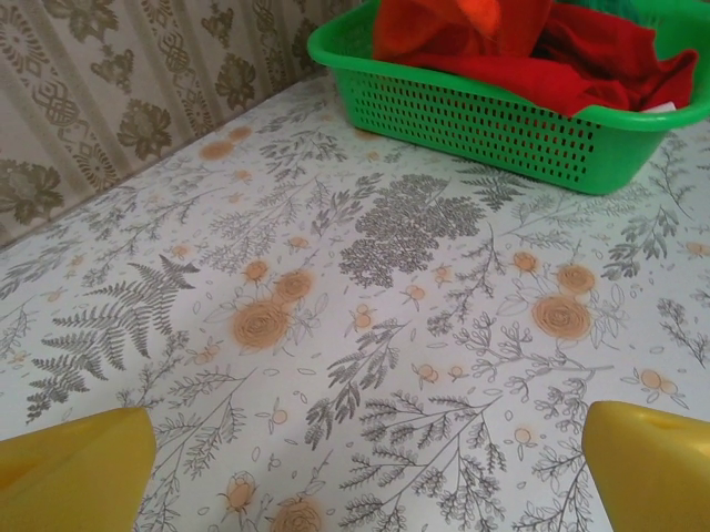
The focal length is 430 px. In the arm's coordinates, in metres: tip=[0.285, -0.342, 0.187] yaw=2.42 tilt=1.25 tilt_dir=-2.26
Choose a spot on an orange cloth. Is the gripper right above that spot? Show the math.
Orange cloth: pixel (457, 27)
Going straight down, the gripper lands: below the picture
Offset right in the picture ≈ 0.078 m
Offset up in the picture ≈ 0.349 m
Picture right, in the arm's axes = (cos(yaw), sin(yaw)) = (cos(2.42), sin(2.42)) = (-0.751, 0.661)
Picture up, in the arm's axes = (-sin(yaw), cos(yaw)) = (-0.661, -0.751)
Move = offset right · picture right + offset up · picture up = 0.078 · (-0.751, 0.661) + 0.349 · (-0.661, -0.751) = (-0.289, -0.211) m
Goal = tip + move = (0.285, -0.342) + (-0.289, -0.211) = (-0.004, -0.553) m
Distance to move = √((-0.289)² + (-0.211)²) = 0.358 m
Lined up (within 0.02 m)? 0.358 ≥ 0.02, so no
